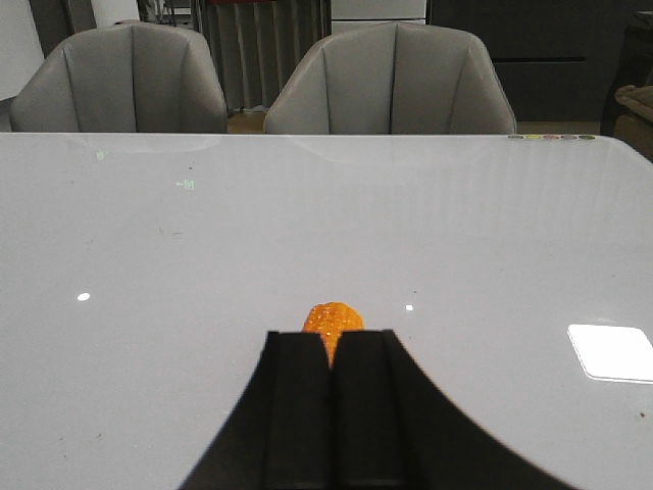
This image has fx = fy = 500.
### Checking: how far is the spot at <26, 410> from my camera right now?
0.337 m or so.

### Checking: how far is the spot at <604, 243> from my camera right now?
0.520 m or so.

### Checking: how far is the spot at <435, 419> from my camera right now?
0.083 m or so.

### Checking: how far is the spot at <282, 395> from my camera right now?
0.092 m or so.

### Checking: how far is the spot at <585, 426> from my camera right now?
0.317 m or so.

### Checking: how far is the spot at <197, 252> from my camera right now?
0.524 m or so.

